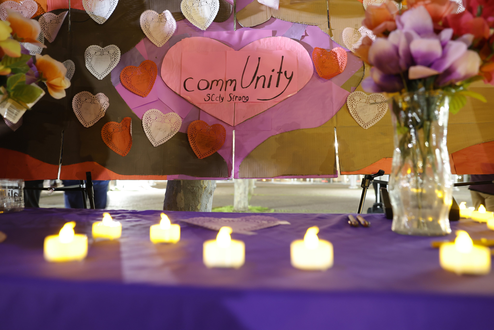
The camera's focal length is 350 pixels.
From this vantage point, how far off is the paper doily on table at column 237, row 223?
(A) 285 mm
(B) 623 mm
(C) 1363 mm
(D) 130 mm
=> B
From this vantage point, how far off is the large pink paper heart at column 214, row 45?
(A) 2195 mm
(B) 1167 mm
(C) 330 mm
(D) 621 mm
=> B
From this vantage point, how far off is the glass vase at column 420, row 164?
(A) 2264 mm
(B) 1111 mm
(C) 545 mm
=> C
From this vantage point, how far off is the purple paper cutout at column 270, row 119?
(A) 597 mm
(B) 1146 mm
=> B
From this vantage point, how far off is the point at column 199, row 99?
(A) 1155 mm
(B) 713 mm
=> A
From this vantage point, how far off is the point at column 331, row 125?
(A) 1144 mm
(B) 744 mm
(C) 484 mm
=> A
